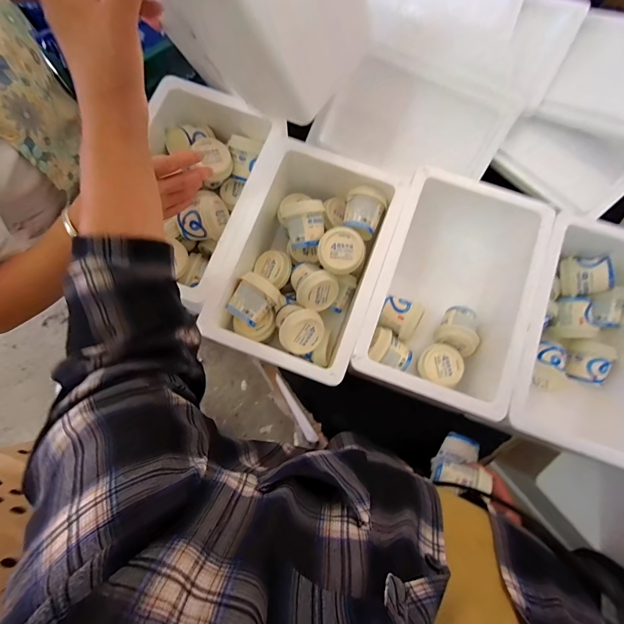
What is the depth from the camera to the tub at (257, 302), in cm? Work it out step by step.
Edges: (267, 279), (243, 322)
Actual size parallel to the image plane: about 7.8 cm
Size in the image = sqrt((267 - 243)^2 + (322 - 279)^2) = 49 px
Focal length: about 350 px
Depth = focal length * actual size / size in the image = 350 * 7.8 / 49 = 55.7 cm
